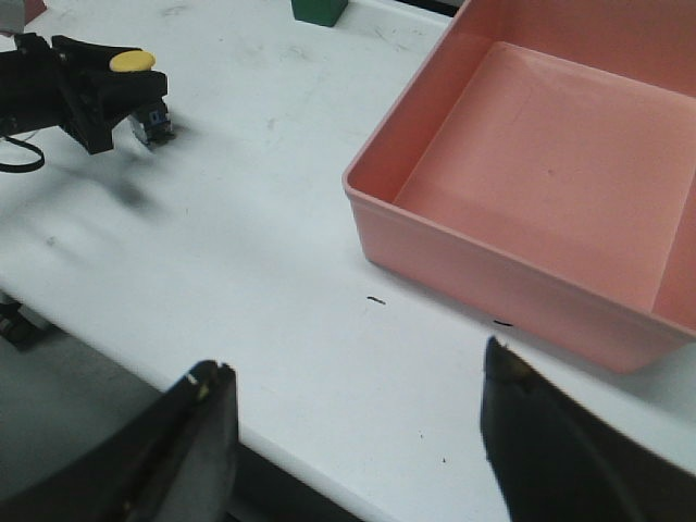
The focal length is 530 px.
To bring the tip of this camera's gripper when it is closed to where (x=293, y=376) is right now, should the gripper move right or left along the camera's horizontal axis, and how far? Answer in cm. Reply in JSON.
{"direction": "left", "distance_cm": 4.1}

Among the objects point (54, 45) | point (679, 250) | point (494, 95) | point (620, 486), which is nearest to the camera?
point (620, 486)

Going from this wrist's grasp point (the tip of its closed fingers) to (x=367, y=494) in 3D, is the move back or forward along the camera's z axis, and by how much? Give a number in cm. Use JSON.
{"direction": "forward", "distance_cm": 23.6}

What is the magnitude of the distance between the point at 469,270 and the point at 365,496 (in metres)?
0.163

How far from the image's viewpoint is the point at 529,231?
1.460 feet

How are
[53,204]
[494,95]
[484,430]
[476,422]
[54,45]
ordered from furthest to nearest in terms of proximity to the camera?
[494,95]
[53,204]
[54,45]
[476,422]
[484,430]

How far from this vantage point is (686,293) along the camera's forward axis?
361mm

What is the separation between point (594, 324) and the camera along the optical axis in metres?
0.336

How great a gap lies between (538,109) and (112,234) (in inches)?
16.11

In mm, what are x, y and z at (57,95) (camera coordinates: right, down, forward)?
(-223, -119, 419)

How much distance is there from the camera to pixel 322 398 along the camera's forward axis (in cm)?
38.6

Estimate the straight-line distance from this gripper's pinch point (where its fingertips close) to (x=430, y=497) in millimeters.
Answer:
271

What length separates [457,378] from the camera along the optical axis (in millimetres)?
388

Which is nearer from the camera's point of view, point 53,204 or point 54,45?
point 54,45

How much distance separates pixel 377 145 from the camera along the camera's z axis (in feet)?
1.269

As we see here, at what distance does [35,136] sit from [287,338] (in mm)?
343

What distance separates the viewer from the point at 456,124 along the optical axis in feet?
1.675

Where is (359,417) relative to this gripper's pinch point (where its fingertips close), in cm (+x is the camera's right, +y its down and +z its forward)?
(0.7, 8.7, 26.1)

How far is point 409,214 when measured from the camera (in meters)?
0.343

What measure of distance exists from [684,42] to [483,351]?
13.11 inches

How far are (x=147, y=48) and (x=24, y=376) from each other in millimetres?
910

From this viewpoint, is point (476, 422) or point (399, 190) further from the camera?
point (399, 190)

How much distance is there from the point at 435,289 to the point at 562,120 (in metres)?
0.219

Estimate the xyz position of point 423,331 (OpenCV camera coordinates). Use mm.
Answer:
(60, 63, 408)

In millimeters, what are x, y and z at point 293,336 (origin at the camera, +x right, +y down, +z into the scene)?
(-40, 68, 412)

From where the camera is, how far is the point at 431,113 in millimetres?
469

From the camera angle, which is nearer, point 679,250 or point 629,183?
point 679,250
